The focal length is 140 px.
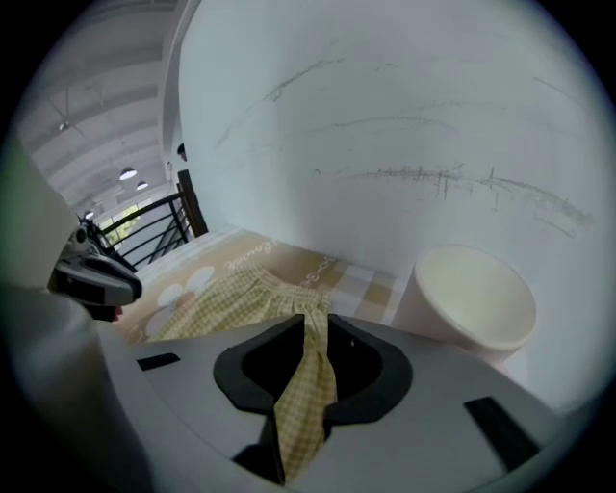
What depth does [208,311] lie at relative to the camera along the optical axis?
17.1 centimetres

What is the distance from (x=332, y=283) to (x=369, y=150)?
17.2 centimetres

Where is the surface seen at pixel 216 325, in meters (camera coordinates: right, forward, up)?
(-0.124, 0.152, -0.104)

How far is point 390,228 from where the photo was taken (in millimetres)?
167

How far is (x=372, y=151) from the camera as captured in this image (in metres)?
0.139

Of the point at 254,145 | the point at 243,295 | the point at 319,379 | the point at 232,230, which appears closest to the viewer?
the point at 319,379

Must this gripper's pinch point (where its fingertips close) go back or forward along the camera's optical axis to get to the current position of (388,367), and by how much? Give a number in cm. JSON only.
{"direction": "back", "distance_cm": 6.0}

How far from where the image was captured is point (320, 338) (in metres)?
0.137

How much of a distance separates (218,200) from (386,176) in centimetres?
61.9

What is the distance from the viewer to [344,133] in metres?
0.148

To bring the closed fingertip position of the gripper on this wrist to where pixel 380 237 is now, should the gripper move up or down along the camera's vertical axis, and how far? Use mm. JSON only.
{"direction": "up", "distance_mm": 63}

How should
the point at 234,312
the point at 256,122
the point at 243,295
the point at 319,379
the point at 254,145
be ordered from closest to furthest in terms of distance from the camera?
the point at 319,379 < the point at 234,312 < the point at 243,295 < the point at 256,122 < the point at 254,145

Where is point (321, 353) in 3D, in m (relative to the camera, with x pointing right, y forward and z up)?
(0.009, 0.123, -0.107)

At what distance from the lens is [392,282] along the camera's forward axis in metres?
0.178

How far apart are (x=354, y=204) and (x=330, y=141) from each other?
0.089 m

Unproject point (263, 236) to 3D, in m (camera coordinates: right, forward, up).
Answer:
(-0.131, 0.369, 0.022)

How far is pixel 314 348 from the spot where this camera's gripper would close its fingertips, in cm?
5.8

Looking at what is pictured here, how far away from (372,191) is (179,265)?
1.501 feet

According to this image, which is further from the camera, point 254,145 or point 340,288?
point 254,145

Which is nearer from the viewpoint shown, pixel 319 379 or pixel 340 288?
pixel 319 379

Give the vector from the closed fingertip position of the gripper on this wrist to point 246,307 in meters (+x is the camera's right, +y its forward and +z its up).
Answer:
(-0.082, 0.069, -0.031)

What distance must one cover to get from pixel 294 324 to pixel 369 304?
103mm

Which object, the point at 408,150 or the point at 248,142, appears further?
the point at 248,142

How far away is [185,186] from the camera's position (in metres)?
1.467

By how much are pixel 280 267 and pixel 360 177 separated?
0.184 metres

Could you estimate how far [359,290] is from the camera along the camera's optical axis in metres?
0.177

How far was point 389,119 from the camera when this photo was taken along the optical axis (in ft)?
0.368
